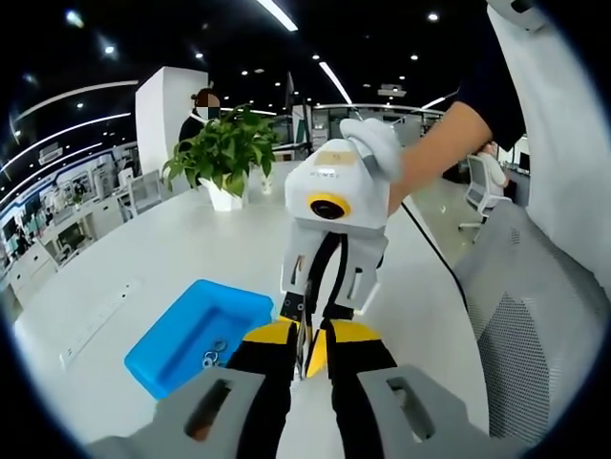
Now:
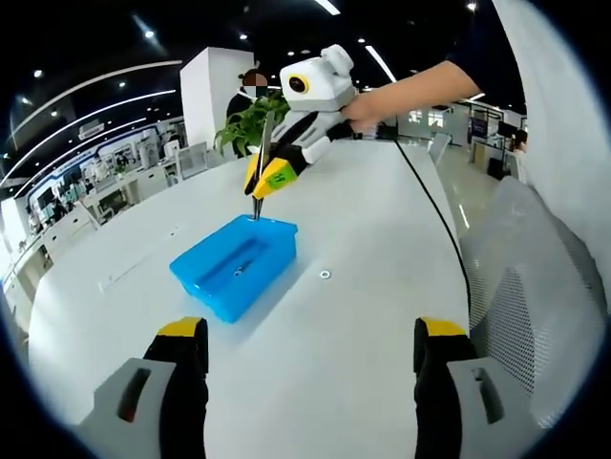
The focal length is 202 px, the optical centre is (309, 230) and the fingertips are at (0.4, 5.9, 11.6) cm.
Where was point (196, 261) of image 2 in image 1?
[154, 349]
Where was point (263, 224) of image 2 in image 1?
[228, 292]
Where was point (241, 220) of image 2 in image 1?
[199, 285]
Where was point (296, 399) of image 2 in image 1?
out of view
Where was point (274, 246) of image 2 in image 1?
[247, 321]
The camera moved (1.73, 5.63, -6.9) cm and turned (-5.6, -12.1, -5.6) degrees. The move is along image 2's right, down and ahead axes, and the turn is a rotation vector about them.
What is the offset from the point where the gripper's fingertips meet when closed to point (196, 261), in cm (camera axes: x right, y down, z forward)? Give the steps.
Match in image 1: (154, 349)
Lens distortion: too large to triangulate
Depth by eye ≈ 26.9 cm
Right of the camera ≈ -17.1 cm
Down from the camera ≈ 4.8 cm
Offset = (right, down, depth) - fingertips = (-17.1, 4.8, 26.9) - (0.4, 5.9, 11.6) = (-17.5, -1.1, 15.3) cm
Would the fingertips close on that exact spot? no
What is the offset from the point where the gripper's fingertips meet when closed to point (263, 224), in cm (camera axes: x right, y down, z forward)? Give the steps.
Match in image 1: (228, 292)
Lens distortion: too large to triangulate
Depth by eye ≈ 32.8 cm
Right of the camera = (x - centre x) × depth / focal length = (263 - 309) × 32.8 / 202 = -7.5 cm
Down from the camera = (y - centre y) × depth / focal length = (224 - 230) × 32.8 / 202 = -1.0 cm
Offset = (right, down, depth) - fingertips = (-7.5, -1.0, 32.8) - (0.4, 5.9, 11.6) = (-7.9, -6.9, 21.2) cm
Would the fingertips close on that exact spot? no
